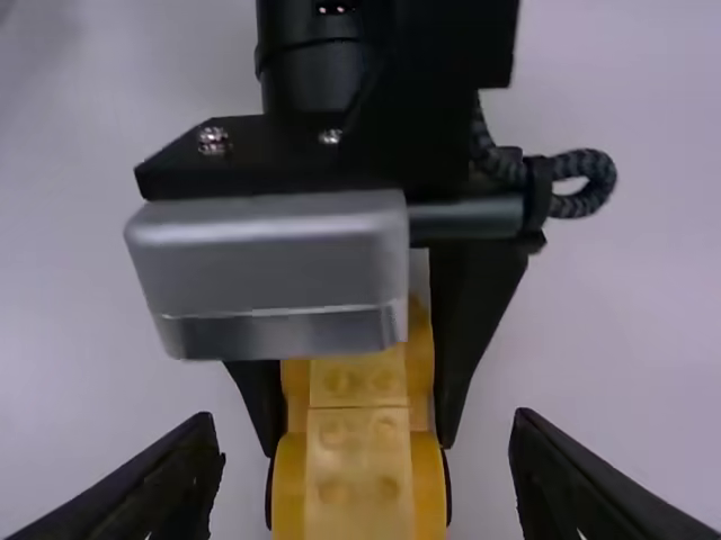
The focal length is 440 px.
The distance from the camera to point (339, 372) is 0.145 m.
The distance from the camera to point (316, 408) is 0.140 m.
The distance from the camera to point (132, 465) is 0.069 m.
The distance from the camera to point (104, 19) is 0.279 m.
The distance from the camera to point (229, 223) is 0.060 m.
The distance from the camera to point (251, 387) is 0.146 m.
